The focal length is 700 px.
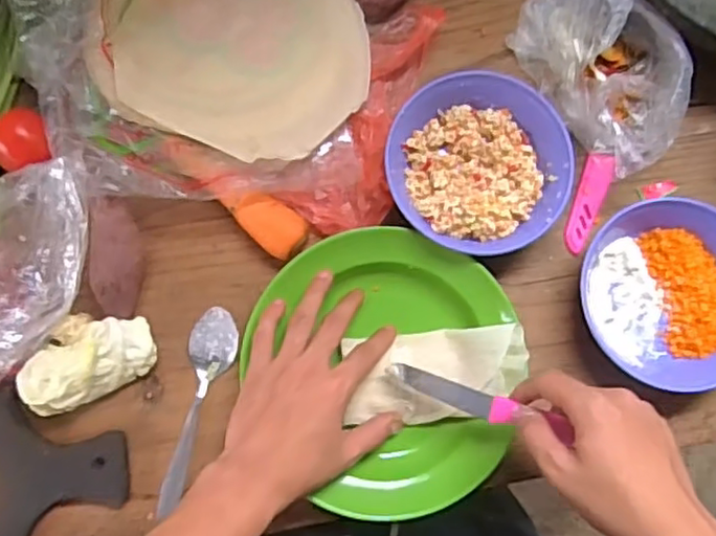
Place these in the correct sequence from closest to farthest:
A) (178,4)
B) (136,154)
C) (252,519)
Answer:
(252,519) < (136,154) < (178,4)

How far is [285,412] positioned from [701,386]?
33.5 centimetres

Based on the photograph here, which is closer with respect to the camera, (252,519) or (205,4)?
(252,519)

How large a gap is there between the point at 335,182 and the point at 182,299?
0.523 ft

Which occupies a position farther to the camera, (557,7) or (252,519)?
(557,7)

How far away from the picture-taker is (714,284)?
566mm

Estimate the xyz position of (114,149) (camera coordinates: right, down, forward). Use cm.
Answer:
(-19.6, -9.6, 56.7)

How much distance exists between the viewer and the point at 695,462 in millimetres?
1475

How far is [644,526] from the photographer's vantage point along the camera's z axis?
39.0 centimetres

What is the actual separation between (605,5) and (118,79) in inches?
16.53

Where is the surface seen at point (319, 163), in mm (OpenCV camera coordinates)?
(-32, -89, 591)

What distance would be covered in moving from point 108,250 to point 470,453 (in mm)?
320

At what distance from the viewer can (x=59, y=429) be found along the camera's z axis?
552mm

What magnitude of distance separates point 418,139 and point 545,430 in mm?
263

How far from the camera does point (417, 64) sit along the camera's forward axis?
0.618 m

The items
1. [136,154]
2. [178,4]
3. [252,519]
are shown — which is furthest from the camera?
[178,4]

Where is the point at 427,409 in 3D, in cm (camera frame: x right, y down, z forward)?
(5.5, 11.1, 55.1)

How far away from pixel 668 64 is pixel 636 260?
0.167 m

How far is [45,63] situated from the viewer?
0.582 meters

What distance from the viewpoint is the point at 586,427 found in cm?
42.7

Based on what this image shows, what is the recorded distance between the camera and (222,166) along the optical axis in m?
0.565

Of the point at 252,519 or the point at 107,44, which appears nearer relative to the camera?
the point at 252,519

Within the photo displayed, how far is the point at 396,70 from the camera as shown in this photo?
61.6 cm
